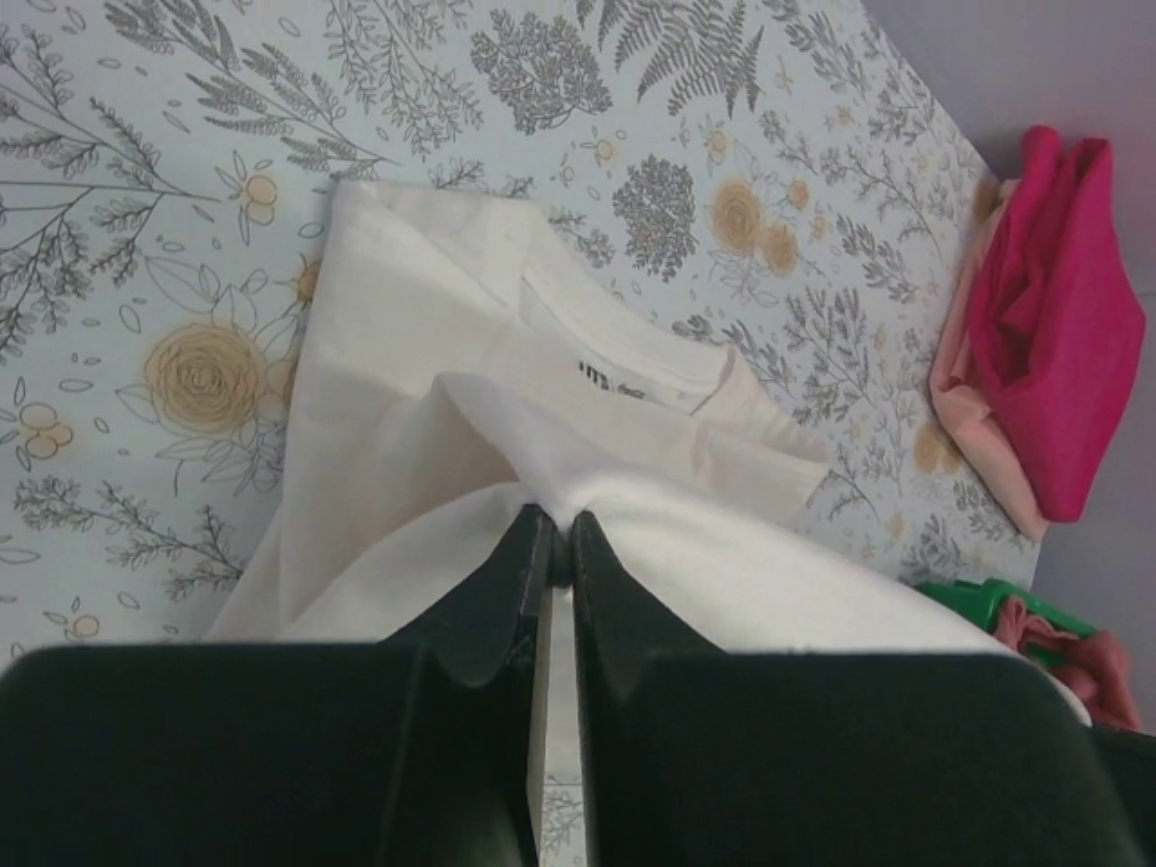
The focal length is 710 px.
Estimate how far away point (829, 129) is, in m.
0.439
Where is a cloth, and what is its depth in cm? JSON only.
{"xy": [1053, 311], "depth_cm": 48.6}
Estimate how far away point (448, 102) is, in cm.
29.5
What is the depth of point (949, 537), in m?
0.567
